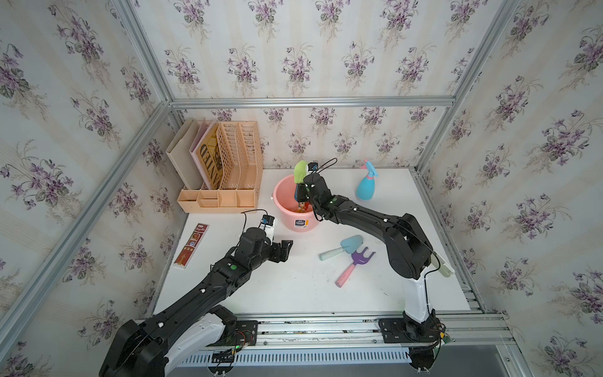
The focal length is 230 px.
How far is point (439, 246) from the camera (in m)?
0.958
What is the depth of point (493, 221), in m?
0.838
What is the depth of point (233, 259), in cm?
62.9
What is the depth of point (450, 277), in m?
0.857
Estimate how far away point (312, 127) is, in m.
1.097
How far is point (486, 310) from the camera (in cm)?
83.7
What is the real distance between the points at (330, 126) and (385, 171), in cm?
40.4
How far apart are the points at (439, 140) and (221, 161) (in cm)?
104.1
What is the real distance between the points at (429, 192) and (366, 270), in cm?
60.3
